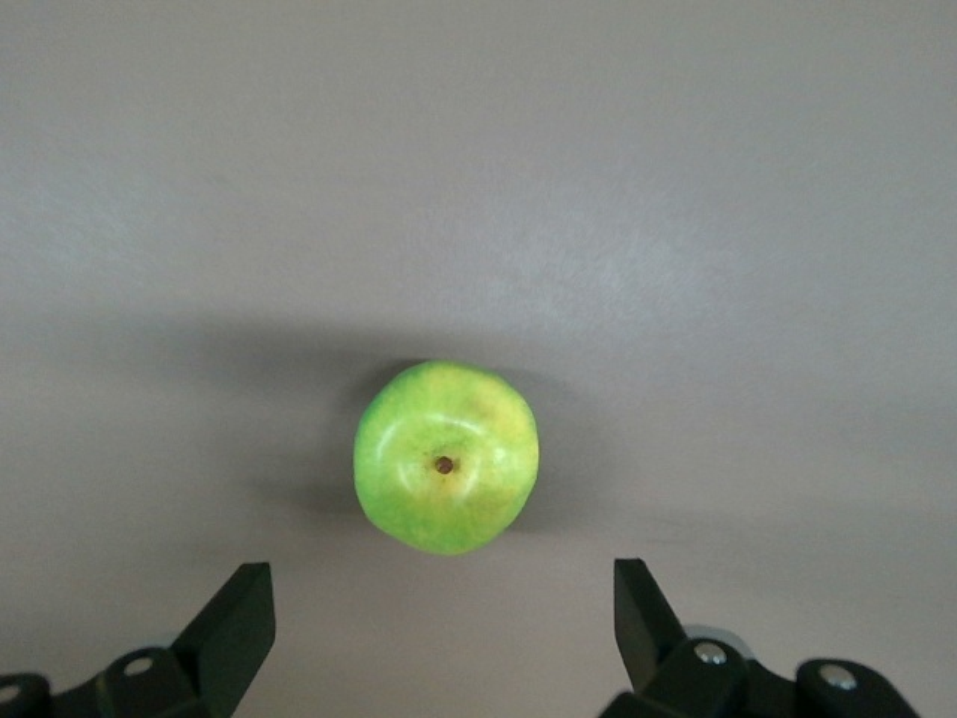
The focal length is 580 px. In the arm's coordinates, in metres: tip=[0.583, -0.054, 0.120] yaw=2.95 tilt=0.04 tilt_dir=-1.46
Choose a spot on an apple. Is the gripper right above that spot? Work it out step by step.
Apple: pixel (444, 456)
Spot straight below the gripper: (454, 505)
Error right in the image ~ -0.004 m
Error up in the image ~ 0.019 m
Image right, in the arm's axes = (cos(yaw), sin(yaw)) = (cos(2.95), sin(2.95)) = (-0.982, 0.190)
Image up, in the arm's axes = (-sin(yaw), cos(yaw)) = (-0.190, -0.982)
Move = error right * image right + error up * image up = -0.004 * (-0.982, 0.190) + 0.019 * (-0.190, -0.982) = (0.000, -0.019) m
New position = tip + move = (0.583, -0.054) + (0.000, -0.019) = (0.583, -0.073) m
Length of the move = sqrt(0.000**2 + (-0.019)**2) = 0.019 m
Lined up (within 0.02 m)? 0.019 < 0.02, so yes
